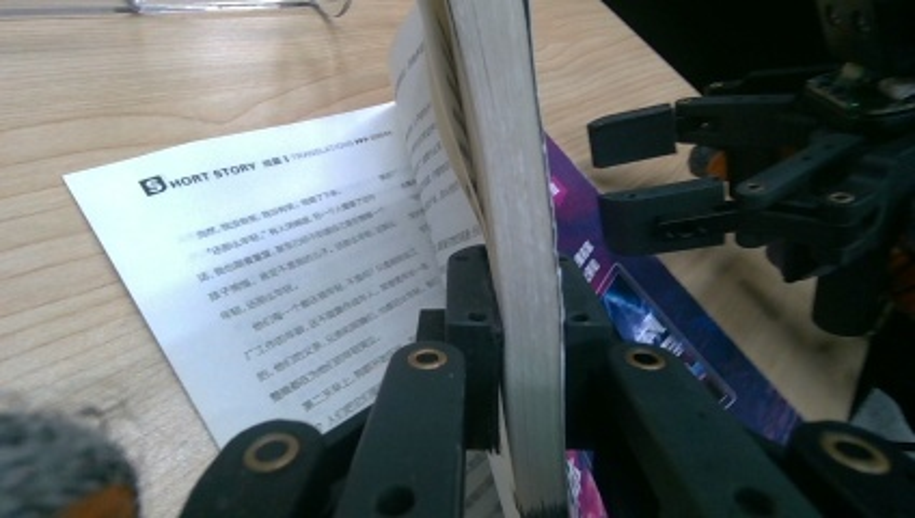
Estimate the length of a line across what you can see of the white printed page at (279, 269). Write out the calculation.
True size ~ 9.5 cm
Endpoints: (147, 323), (423, 212)
Apparent size = sqrt((423 - 147)**2 + (323 - 212)**2) = 297 px
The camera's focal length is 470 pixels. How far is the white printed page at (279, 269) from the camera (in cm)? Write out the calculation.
Depth = focal length * true size / apparent size = 470 * 9.5 / 297 = 15.0 cm
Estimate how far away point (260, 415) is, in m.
0.123
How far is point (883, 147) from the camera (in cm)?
15.0
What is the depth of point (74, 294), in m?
0.120
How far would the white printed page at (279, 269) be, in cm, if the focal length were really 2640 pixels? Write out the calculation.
Depth = focal length * true size / apparent size = 2640 * 9.5 / 297 = 84.4 cm
